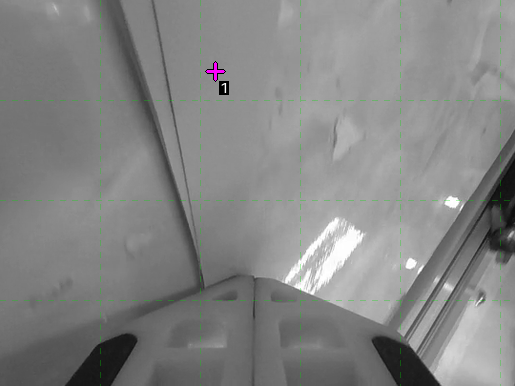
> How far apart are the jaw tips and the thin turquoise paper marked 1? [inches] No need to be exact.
About 2 in.
